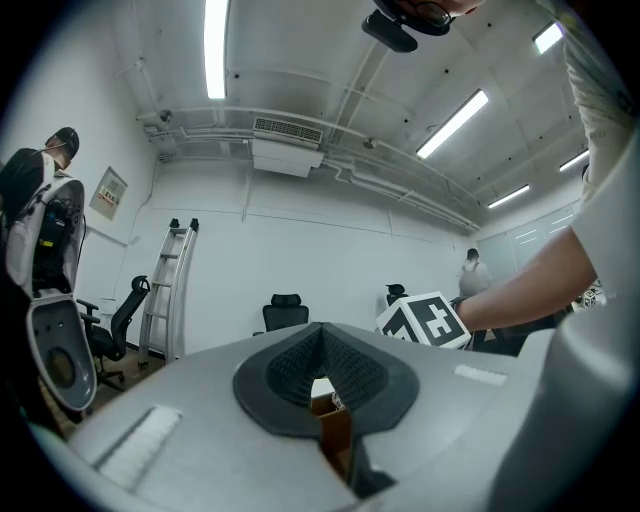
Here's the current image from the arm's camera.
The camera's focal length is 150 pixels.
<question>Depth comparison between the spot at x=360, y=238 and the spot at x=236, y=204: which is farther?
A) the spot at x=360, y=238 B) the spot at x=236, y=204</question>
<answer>A) the spot at x=360, y=238</answer>
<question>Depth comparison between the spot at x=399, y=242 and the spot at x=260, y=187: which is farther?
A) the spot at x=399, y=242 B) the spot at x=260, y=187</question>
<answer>A) the spot at x=399, y=242</answer>
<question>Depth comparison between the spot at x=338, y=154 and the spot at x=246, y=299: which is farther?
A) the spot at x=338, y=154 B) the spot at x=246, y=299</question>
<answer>A) the spot at x=338, y=154</answer>
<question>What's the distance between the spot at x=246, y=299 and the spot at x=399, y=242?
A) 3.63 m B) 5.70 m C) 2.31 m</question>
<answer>A) 3.63 m</answer>
